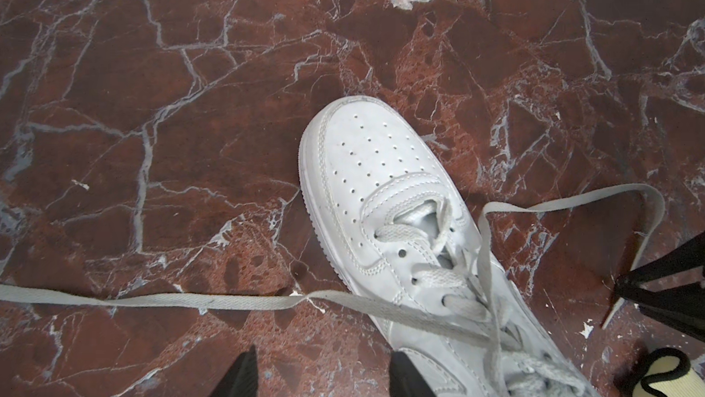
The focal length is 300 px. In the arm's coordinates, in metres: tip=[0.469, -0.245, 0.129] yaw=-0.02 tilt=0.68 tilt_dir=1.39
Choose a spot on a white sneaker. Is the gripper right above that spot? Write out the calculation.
White sneaker: at (400, 237)
Going straight down, the gripper lands at: (297, 313)
Gap right in the picture: about 0.045 m
Gap up in the picture: about 0.042 m
Picture right, in the arm's axes = (cos(yaw), sin(yaw)) = (cos(-0.02), sin(-0.02)) = (1.000, -0.020)
Picture up, in the arm's axes = (-sin(yaw), cos(yaw)) = (0.020, 1.000)
Move = gap right * picture right + gap up * picture up = 0.045 * (1.000, -0.020) + 0.042 * (0.020, 1.000) = (0.046, 0.041) m
Goal = tip + move = (0.469, -0.245) + (0.046, 0.041) = (0.515, -0.204) m
Length of the move = sqrt(0.046^2 + 0.041^2) = 0.062 m
Lined up (within 0.02 m)? 0.062 >= 0.02, so no
